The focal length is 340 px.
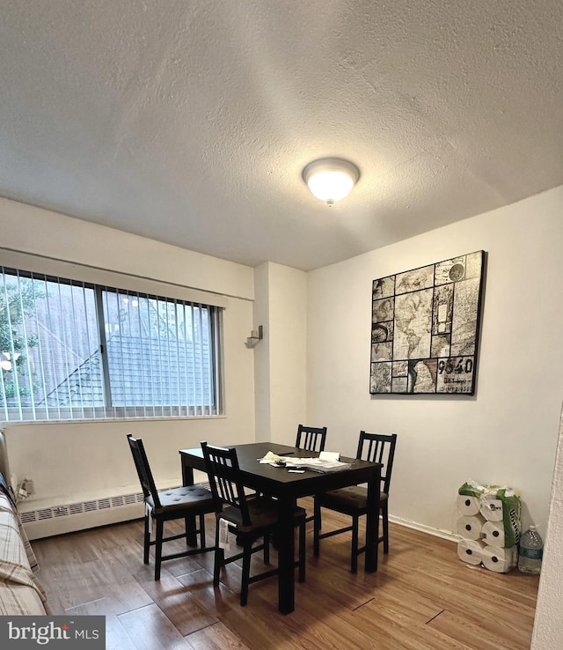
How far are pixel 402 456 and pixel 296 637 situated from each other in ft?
5.88

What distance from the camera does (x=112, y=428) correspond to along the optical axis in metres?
3.04

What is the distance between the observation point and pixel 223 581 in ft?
6.81

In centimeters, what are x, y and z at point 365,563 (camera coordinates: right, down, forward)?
(56, 157, 223)

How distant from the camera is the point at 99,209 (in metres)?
2.68

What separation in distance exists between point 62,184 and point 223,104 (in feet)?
4.70

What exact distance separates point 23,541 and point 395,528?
2.71 metres

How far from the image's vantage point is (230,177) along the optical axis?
7.26 ft

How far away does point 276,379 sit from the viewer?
3859mm

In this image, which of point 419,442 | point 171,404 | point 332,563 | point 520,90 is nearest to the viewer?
point 520,90

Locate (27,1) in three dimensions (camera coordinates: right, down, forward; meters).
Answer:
(-0.87, -1.10, 1.15)

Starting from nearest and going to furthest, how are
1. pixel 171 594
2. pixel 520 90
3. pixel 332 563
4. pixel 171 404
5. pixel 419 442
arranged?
pixel 520 90, pixel 171 594, pixel 332 563, pixel 419 442, pixel 171 404

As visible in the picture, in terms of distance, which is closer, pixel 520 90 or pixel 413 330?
pixel 520 90

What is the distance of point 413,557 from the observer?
2400 millimetres

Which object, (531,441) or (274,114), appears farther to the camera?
(531,441)

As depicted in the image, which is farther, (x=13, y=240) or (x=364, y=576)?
(x=13, y=240)

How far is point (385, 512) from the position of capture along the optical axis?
2420 mm

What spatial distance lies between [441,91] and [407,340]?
1985mm

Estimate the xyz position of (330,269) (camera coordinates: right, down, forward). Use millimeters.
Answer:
(568, -650, 3920)

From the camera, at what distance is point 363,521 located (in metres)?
3.06

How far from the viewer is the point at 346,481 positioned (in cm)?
207

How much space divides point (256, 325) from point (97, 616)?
2860mm

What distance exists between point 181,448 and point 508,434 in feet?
9.52
